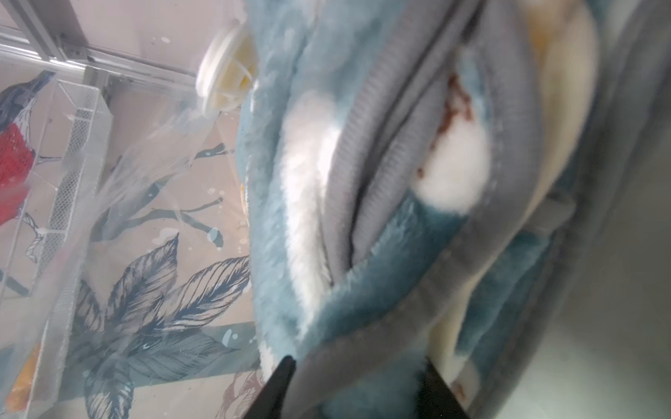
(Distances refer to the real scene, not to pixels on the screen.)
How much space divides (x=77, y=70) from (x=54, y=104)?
70 mm

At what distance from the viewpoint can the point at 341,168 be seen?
0.237ft

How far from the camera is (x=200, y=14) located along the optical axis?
481 millimetres

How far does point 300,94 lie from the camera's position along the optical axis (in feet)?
0.25

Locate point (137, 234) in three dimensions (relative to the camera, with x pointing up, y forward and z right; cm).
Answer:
(-4.5, 52.2, -36.9)

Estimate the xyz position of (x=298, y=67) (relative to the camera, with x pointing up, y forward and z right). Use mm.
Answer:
(37, 77, -10)

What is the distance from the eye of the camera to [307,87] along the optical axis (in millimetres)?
75

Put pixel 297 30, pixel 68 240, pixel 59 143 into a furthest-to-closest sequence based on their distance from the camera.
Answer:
1. pixel 59 143
2. pixel 68 240
3. pixel 297 30

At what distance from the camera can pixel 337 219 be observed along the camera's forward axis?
0.255 feet

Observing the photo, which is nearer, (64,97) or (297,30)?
(297,30)

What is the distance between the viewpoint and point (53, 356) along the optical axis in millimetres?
386

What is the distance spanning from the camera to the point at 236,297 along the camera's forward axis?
1.840 ft

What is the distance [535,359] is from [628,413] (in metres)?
0.03

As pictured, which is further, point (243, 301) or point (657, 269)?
point (243, 301)

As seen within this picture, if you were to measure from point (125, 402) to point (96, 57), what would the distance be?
57.6 cm

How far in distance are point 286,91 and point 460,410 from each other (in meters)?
0.10

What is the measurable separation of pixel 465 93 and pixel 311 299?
0.229 feet

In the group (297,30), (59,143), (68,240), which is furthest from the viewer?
(59,143)

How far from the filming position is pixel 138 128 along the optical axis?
56.4cm

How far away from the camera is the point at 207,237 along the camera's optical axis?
0.57 meters

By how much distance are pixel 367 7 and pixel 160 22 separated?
59.9 centimetres

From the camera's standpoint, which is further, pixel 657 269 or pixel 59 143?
pixel 59 143

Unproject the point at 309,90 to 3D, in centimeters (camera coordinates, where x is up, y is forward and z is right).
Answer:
(3.0, 7.5, -0.7)
